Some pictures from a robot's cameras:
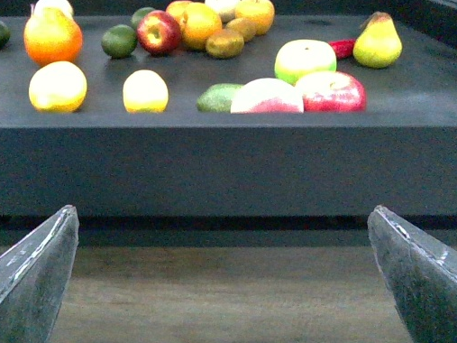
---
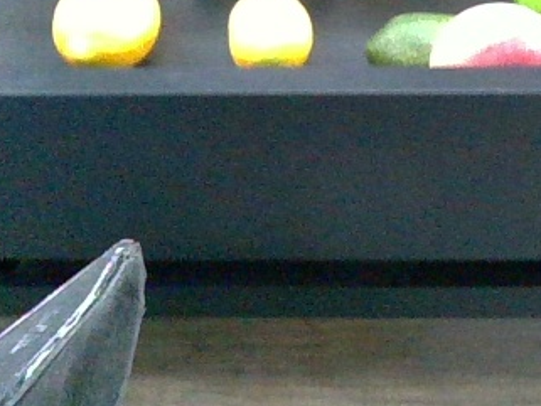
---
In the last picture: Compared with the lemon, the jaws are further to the right in the image.
